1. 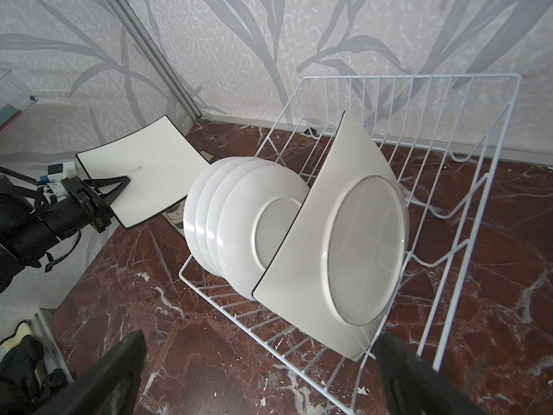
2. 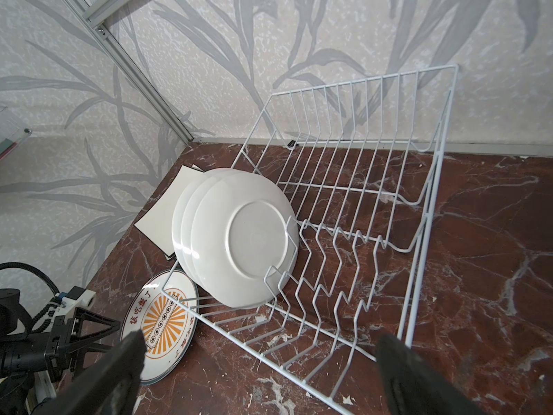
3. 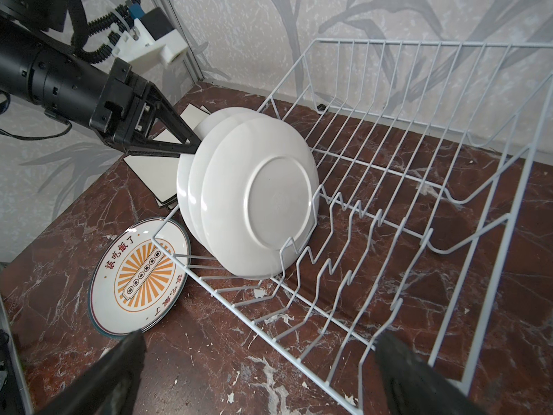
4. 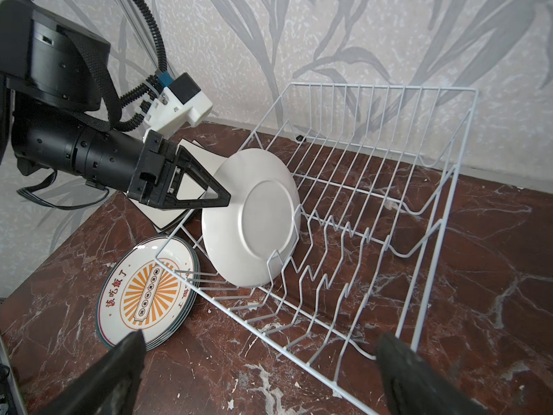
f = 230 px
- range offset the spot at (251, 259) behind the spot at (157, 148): 0.107 m
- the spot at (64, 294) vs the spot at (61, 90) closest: the spot at (61, 90)
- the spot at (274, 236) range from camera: 0.356 m
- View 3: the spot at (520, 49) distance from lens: 0.330 m
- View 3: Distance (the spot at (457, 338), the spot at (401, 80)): 0.379 m
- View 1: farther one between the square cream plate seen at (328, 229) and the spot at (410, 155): the spot at (410, 155)
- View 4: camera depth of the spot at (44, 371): 0.388 m
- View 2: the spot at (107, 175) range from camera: 0.682 m
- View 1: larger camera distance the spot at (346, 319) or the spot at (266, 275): the spot at (346, 319)
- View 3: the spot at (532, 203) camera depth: 0.338 m
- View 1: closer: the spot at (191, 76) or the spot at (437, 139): the spot at (437, 139)
